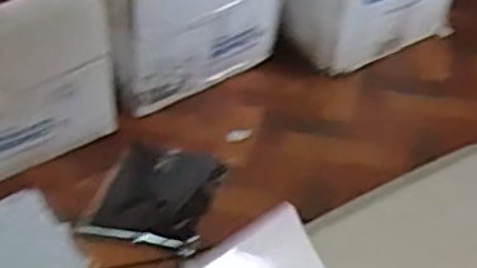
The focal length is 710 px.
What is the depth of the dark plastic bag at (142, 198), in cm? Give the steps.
Endpoints: (75, 230), (226, 166)
Real span ~ 34.3 cm
Span in the image = sqrt((226 - 75)**2 + (230 - 166)**2) = 164 px
Depth = focal length * real span / span in the image = 710 * 34.3 / 164 = 148.5 cm
